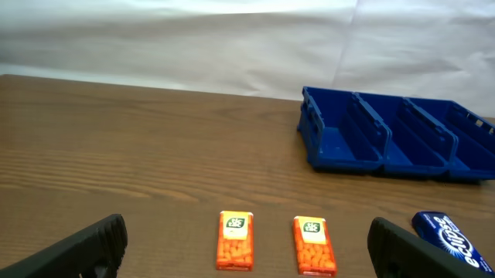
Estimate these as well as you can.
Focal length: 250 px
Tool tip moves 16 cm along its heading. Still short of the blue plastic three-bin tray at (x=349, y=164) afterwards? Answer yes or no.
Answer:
Yes.
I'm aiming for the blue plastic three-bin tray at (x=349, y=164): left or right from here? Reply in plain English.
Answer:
right
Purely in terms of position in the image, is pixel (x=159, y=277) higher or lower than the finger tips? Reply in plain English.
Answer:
In the image, pixel (x=159, y=277) appears lower than the finger tips.
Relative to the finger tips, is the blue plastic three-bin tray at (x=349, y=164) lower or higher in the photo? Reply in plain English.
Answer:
In the photo, the blue plastic three-bin tray at (x=349, y=164) appears higher than the finger tips.
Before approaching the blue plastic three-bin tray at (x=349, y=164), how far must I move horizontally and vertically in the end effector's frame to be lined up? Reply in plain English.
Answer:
Move 13.9 cm to the right and 11.9 cm down.
